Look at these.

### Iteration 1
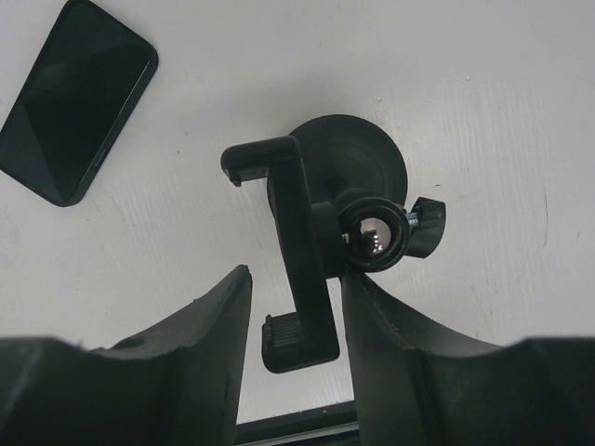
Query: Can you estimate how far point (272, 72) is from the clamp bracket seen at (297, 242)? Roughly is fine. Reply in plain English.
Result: It's about 20 cm.
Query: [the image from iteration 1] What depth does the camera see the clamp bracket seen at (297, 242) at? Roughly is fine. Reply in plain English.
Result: Roughly 13 cm.

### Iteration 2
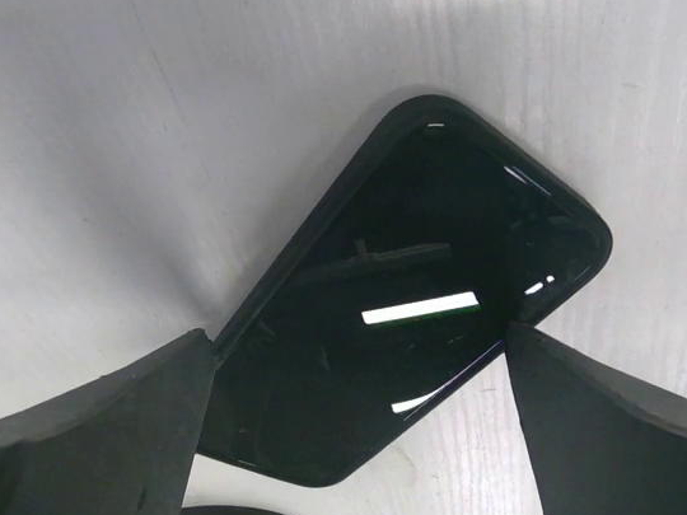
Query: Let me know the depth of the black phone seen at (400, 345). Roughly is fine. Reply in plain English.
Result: I'd estimate 16 cm.
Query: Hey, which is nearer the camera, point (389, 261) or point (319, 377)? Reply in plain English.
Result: Pretty sure it's point (389, 261).
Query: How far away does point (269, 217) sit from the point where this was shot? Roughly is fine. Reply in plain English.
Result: Maybe 14 cm.
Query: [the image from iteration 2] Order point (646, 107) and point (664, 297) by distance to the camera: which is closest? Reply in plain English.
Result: The nearer one is point (646, 107).

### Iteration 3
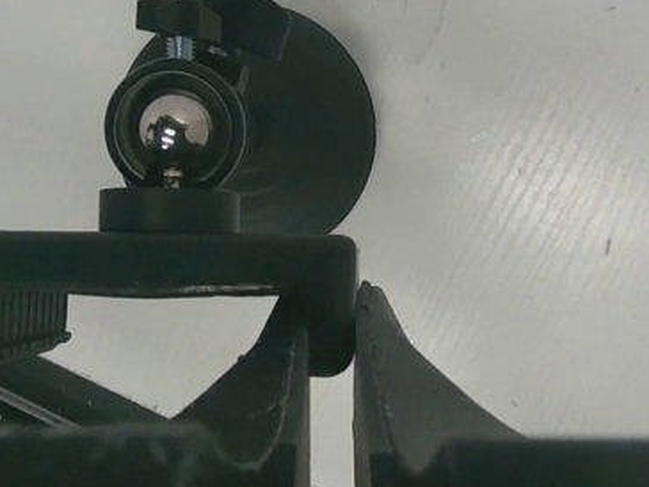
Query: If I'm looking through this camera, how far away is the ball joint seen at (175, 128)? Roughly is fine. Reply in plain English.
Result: Its depth is about 13 cm.
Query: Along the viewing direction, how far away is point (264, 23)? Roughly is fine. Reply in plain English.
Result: Somewhere near 16 cm.
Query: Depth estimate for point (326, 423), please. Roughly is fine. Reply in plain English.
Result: Close to 34 cm.
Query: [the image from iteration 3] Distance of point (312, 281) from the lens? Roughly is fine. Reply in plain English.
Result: 13 cm, roughly.
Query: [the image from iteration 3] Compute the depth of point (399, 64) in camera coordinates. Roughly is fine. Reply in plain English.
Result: Roughly 30 cm from the viewpoint.
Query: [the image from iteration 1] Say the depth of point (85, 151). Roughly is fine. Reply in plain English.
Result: Point (85, 151) sits about 29 cm away.
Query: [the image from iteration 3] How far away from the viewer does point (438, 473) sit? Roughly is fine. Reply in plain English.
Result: Approximately 4 cm.
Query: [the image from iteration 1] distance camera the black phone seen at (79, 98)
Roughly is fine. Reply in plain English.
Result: About 28 cm from the camera.
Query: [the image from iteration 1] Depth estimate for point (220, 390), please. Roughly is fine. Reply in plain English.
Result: I'd estimate 9 cm.
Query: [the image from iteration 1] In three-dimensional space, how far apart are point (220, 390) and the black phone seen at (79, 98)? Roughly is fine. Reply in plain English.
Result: Around 28 cm.
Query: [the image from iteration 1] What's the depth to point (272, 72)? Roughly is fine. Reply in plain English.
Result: Close to 28 cm.
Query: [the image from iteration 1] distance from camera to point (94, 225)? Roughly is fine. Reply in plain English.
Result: I'd estimate 31 cm.
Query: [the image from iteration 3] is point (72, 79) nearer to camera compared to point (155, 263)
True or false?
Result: False.
